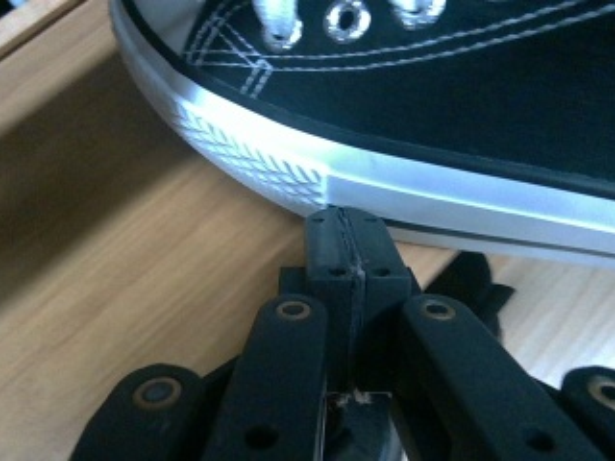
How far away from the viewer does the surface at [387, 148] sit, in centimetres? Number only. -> 10.5
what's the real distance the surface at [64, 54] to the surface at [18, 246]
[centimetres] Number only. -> 9.5
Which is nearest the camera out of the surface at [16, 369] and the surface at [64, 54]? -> surface at [16, 369]
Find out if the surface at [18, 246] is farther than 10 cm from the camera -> Yes
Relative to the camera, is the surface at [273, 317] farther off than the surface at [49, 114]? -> No
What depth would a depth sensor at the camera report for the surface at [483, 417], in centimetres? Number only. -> 5.0
